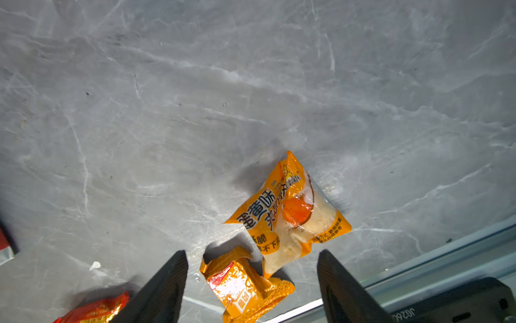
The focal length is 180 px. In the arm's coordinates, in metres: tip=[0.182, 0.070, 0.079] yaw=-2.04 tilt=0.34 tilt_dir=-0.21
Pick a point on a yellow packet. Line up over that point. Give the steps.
Yellow packet: at (289, 218)
Where the gripper would land: (253, 229)
Gap right in the image: about 0.028 m
Gap up in the image: about -0.006 m (measured parallel to the ground, though from here the point appears above the landing spot)
Image right, in the arm's axes = (cos(yaw), sin(yaw)) = (cos(-2.04), sin(-2.04)) = (-0.452, -0.892)
Image up, in the arm's axes = (-sin(yaw), cos(yaw)) = (0.892, -0.452)
Move = gap right * image right + gap up * image up = 0.028 * (-0.452, -0.892) + (-0.006) * (0.892, -0.452) = (-0.018, -0.022) m
Goal = tip + move = (0.182, 0.070) + (-0.018, -0.022) = (0.164, 0.048) m
Length of the move = sqrt((-0.018)^2 + (-0.022)^2) = 0.028 m
Already lined up (within 0.02 m)? 0.028 >= 0.02, so no
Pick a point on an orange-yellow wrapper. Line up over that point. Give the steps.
Orange-yellow wrapper: at (99, 312)
Where the gripper would land: (253, 229)
Gap right in the image: about -0.142 m
Gap up in the image: about -0.093 m
Image right, in the arm's axes = (cos(yaw), sin(yaw)) = (cos(-2.04), sin(-2.04)) = (-0.452, -0.892)
Image up, in the arm's axes = (-sin(yaw), cos(yaw)) = (0.892, -0.452)
Move = gap right * image right + gap up * image up = -0.142 * (-0.452, -0.892) + (-0.093) * (0.892, -0.452) = (-0.019, 0.169) m
Goal = tip + move = (0.182, 0.070) + (-0.019, 0.169) = (0.163, 0.239) m
Length of the move = sqrt((-0.019)^2 + 0.169^2) = 0.170 m
Already lined up (within 0.02 m)? 0.170 >= 0.02, so no
